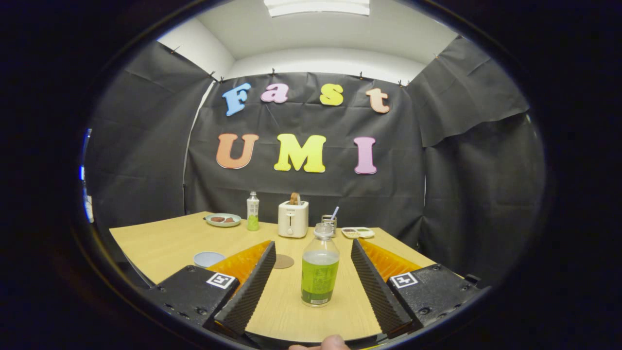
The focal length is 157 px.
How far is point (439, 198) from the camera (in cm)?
70.4
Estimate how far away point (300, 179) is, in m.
0.985
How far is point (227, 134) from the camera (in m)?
1.002
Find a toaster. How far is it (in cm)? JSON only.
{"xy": [293, 218], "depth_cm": 64.4}
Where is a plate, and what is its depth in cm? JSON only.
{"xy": [223, 222], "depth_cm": 66.7}
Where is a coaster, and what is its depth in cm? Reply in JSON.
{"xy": [283, 261], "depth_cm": 40.6}
